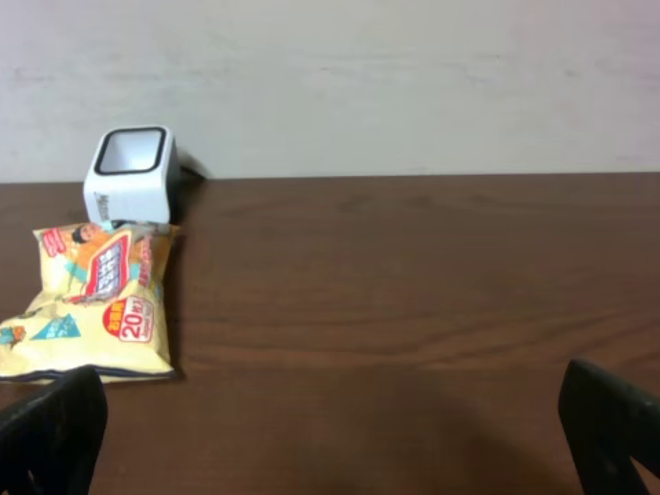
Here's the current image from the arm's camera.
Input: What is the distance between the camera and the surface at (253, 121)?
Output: The depth of the surface at (253, 121) is 0.579 m.
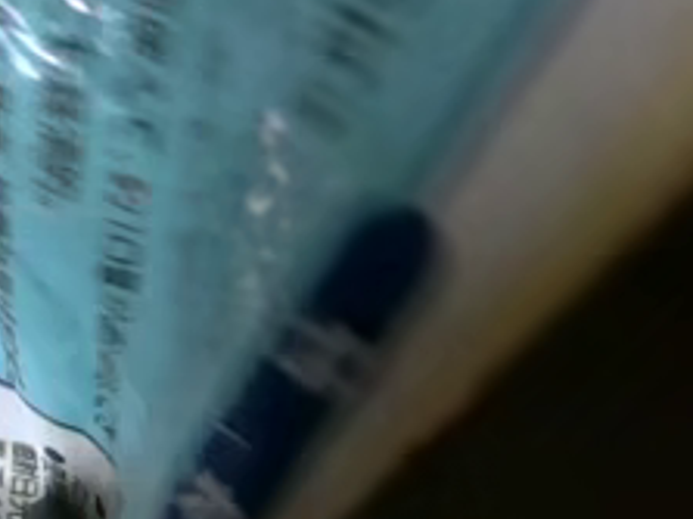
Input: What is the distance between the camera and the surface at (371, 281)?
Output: The depth of the surface at (371, 281) is 0.094 m.
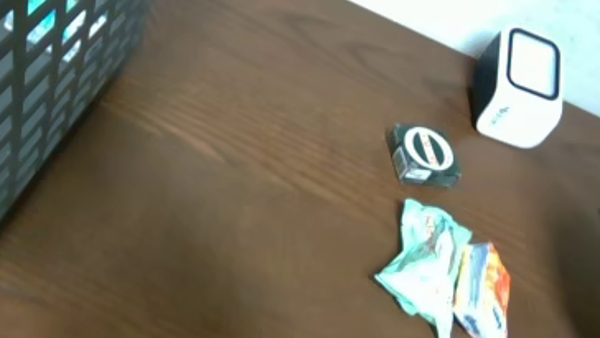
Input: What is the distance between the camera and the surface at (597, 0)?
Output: The depth of the surface at (597, 0) is 0.675 m.
